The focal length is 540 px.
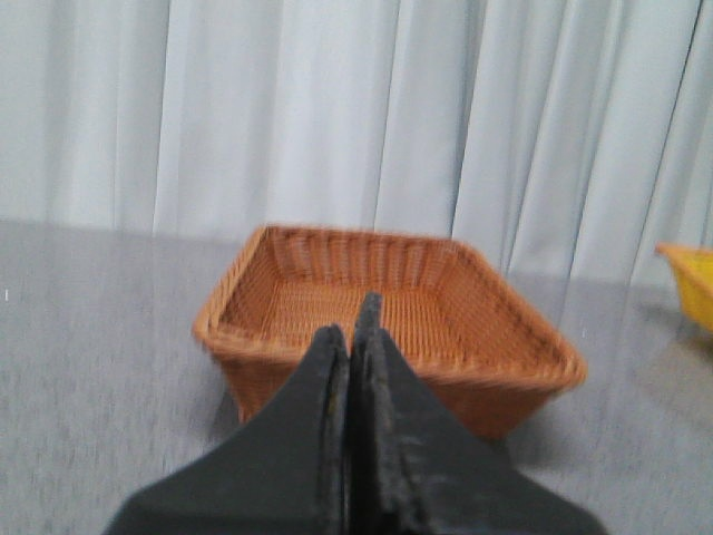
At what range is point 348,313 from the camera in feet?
1.76

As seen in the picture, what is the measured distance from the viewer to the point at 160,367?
41.0 centimetres

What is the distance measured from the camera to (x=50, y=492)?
27.1cm

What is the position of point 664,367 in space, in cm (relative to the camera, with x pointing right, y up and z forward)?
(29.0, -11.8, 52.1)

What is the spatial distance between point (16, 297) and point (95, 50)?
14.79 inches

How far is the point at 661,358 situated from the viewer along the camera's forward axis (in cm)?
54.3

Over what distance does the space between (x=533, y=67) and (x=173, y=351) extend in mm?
600

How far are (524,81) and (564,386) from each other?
54.8cm

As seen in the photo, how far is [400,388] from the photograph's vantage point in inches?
3.53

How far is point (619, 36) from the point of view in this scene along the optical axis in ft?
2.50

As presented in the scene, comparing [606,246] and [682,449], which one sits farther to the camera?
[606,246]

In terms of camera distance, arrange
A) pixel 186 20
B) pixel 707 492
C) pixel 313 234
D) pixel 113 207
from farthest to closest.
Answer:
pixel 113 207 → pixel 186 20 → pixel 313 234 → pixel 707 492

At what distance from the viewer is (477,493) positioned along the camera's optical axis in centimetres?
6.2

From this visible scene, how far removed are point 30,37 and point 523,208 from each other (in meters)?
0.71

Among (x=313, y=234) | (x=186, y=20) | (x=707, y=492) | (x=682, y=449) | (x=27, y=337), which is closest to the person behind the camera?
(x=707, y=492)

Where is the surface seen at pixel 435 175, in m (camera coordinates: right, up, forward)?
(0.112, 0.097, 0.786)

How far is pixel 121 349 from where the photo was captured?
43.2 cm

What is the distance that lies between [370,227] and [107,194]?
0.38m

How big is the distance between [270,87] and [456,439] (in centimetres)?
73.1

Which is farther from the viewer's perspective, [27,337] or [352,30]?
[352,30]

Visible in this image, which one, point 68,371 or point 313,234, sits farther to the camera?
point 313,234

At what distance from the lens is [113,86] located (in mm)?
742

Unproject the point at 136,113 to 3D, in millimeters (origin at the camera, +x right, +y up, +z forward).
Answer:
(-301, 177, 750)
